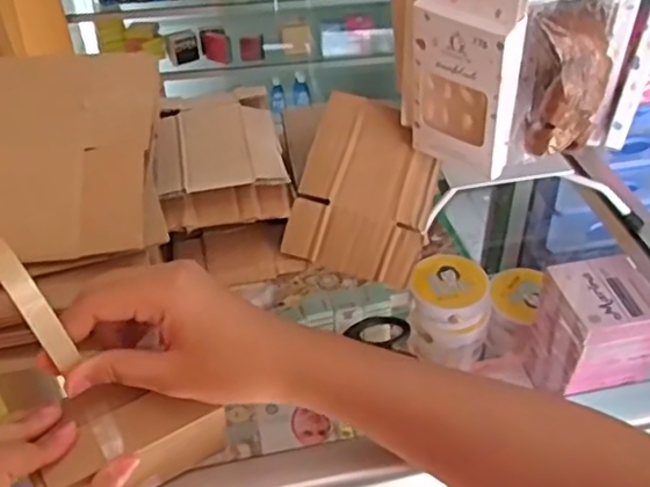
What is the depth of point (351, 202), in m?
0.528
